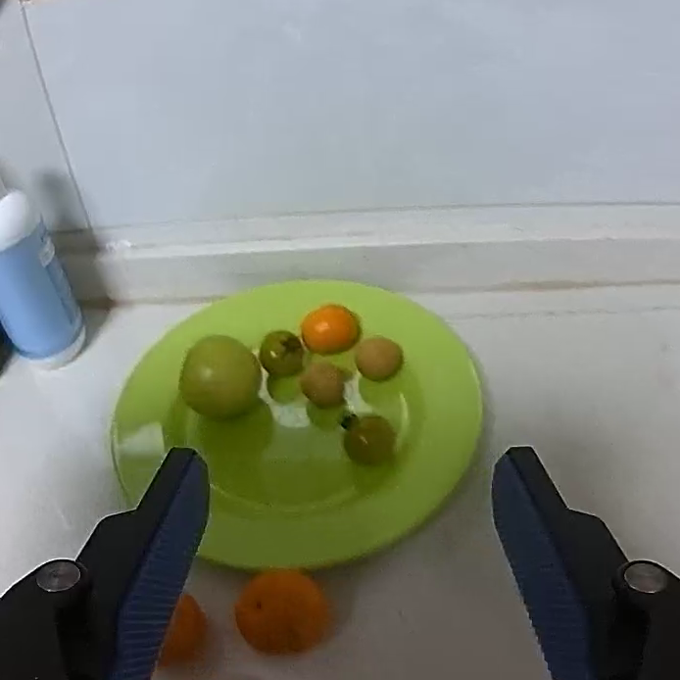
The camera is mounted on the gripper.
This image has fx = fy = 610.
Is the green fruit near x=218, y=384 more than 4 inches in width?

No.

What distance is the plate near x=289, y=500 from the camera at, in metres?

The camera is 0.314 metres from the plate near x=289, y=500.

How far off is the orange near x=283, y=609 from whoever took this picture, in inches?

Somewhere near 9.3 inches.

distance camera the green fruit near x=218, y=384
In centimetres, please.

34.1 centimetres or so.

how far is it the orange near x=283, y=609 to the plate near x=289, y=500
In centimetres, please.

My estimate is 8.3 centimetres.

